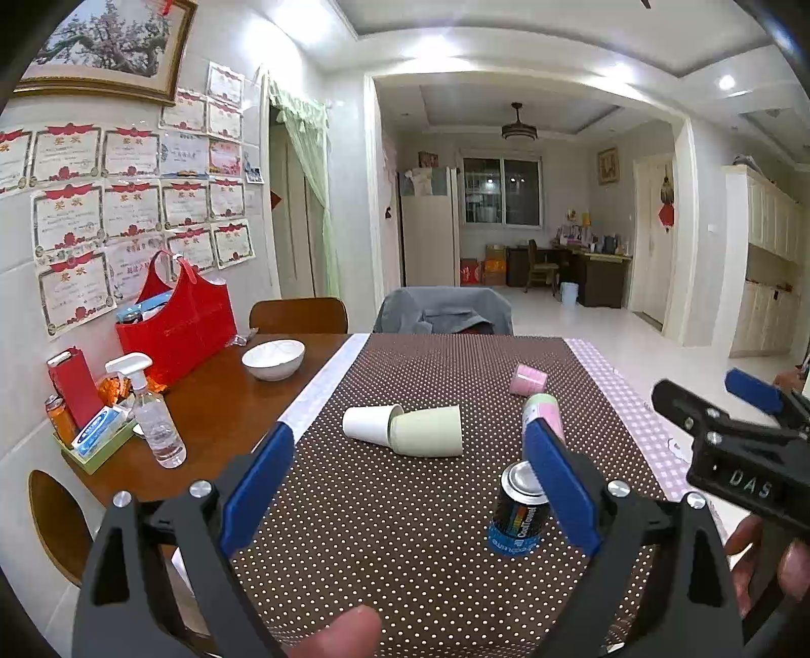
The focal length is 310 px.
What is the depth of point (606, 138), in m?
3.168
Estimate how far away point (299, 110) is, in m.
1.595
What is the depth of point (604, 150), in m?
3.353
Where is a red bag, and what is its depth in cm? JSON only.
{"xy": [195, 323], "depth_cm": 80.3}
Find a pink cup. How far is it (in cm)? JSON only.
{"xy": [527, 380], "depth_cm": 58.1}
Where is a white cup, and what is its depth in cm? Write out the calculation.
Position in the image: (367, 423)
Opposite edges: (367, 442), (375, 406)
Span in pixels = √((375 - 367)² + (442 - 406)²) = 37 px
Physical span ≈ 6.0 cm
Depth = focal length · physical span / span in pixels = 310 · 6.0 / 37 = 50.3 cm
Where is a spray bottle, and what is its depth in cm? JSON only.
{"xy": [150, 410], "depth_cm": 38.8}
